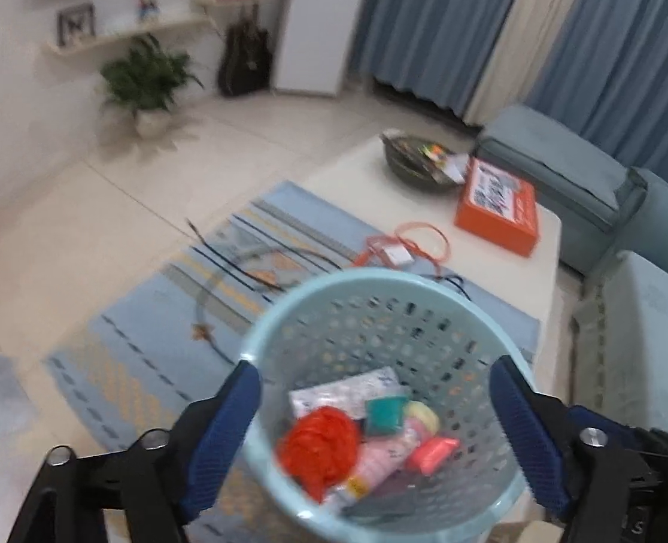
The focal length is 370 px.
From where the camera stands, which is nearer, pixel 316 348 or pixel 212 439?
pixel 212 439

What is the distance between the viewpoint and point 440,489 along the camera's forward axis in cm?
35.1

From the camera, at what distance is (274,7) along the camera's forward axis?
202.3 centimetres

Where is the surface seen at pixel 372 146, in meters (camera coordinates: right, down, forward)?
(0.115, -0.399, 1.128)

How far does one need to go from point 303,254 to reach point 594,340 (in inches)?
41.64

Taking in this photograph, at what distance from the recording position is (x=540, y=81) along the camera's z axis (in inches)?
76.02

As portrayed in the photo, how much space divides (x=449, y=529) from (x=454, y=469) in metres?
0.170

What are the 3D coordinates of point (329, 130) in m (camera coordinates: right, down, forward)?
(-0.040, -0.828, 2.066)

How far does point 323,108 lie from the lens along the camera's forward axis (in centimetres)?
228.7

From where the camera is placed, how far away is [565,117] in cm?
197.4

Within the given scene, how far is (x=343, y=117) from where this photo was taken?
2237 mm

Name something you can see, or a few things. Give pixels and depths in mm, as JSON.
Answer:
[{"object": "blue sofa", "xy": [658, 327], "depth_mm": 763}, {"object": "crumpled red bag", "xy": [319, 444], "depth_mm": 316}, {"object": "teal wad", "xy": [387, 412], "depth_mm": 368}, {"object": "patterned rug", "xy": [149, 327], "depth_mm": 561}, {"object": "light blue perforated basket", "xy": [281, 327], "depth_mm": 325}]

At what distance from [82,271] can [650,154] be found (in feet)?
10.327

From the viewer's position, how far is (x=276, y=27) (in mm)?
2157

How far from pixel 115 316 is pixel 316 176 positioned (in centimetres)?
60.7

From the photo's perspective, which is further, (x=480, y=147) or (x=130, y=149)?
(x=130, y=149)

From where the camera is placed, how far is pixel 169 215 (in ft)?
4.355

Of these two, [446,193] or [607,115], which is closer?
[446,193]
